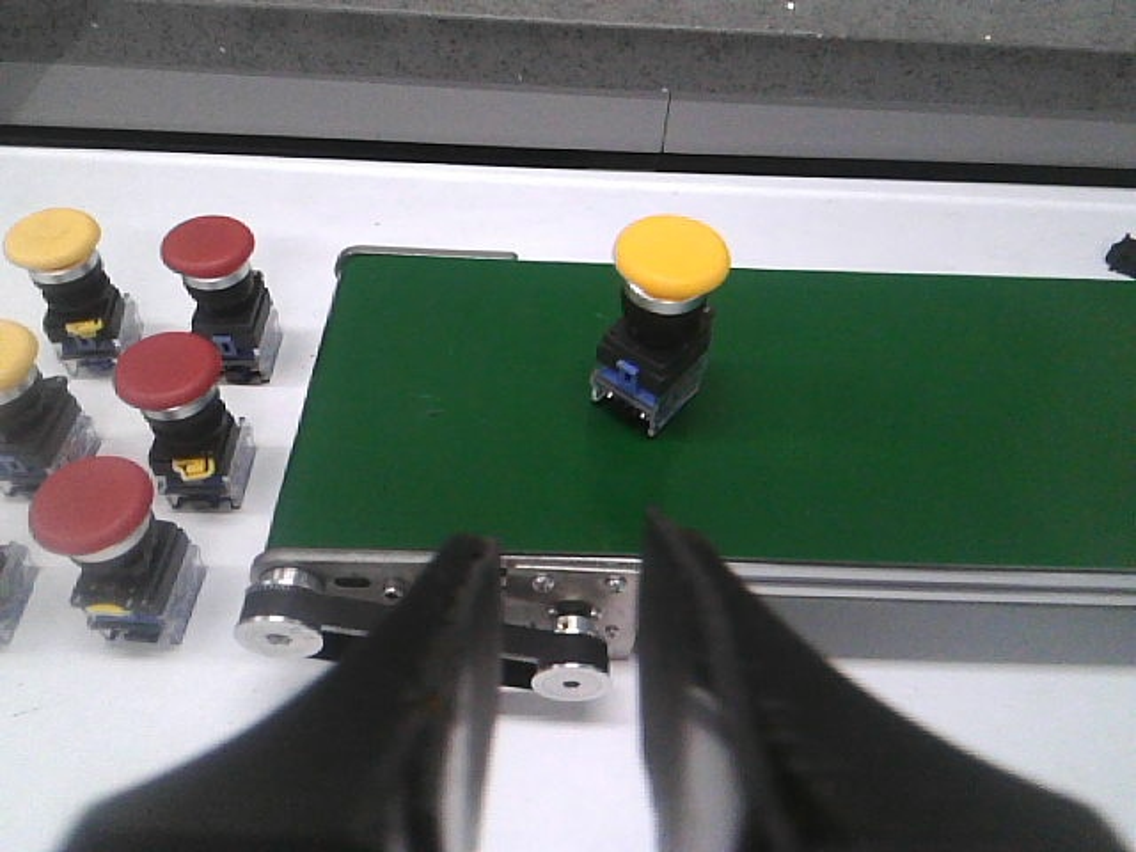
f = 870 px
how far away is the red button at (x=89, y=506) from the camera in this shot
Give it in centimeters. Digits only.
29.0
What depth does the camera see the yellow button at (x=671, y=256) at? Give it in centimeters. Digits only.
27.6
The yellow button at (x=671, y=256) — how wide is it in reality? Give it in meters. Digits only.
0.037
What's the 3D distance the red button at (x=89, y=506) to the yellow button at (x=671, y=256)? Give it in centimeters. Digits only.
20.8
